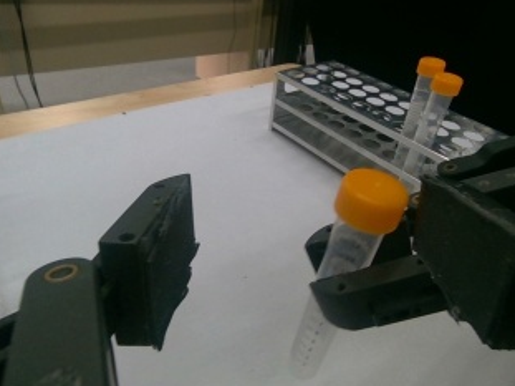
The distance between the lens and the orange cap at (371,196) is 106 millimeters.
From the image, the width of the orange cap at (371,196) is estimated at 20 millimeters.
